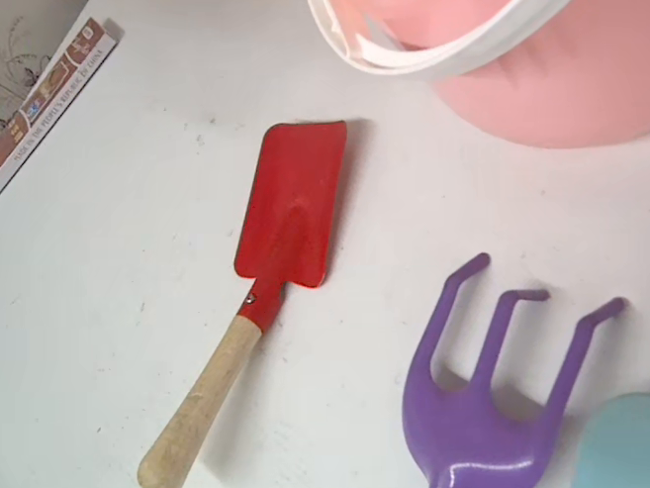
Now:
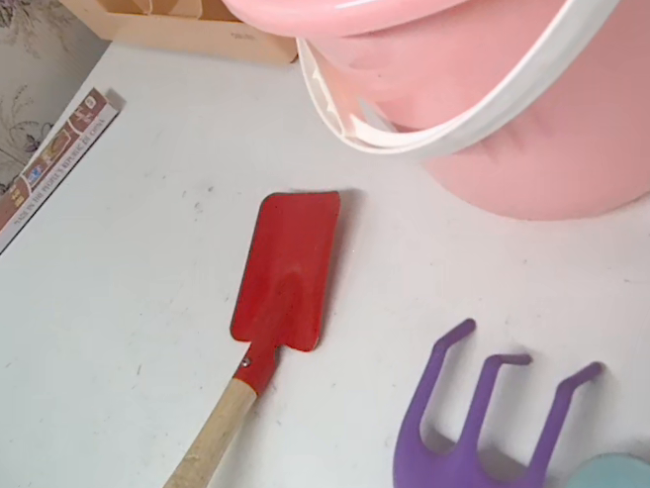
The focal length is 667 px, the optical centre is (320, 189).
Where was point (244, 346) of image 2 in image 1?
[249, 283]
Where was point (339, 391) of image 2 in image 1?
[347, 327]
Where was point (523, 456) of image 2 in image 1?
[540, 395]
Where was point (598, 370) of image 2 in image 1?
[620, 306]
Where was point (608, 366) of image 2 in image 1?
[632, 302]
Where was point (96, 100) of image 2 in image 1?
[93, 30]
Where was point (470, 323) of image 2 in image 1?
[484, 257]
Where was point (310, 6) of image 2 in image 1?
out of view
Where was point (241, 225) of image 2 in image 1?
[245, 157]
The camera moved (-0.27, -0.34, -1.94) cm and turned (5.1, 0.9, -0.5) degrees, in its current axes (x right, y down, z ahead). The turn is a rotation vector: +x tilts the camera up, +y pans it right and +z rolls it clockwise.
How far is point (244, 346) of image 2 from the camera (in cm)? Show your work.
Match in image 1: (249, 283)
Lens distortion: small, but non-square pixels can throw off triangulation
Estimated depth ~ 40.2 cm
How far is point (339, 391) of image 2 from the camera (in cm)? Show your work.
Match in image 1: (347, 327)
Lens distortion: small, but non-square pixels can throw off triangulation
Estimated depth ~ 35.0 cm
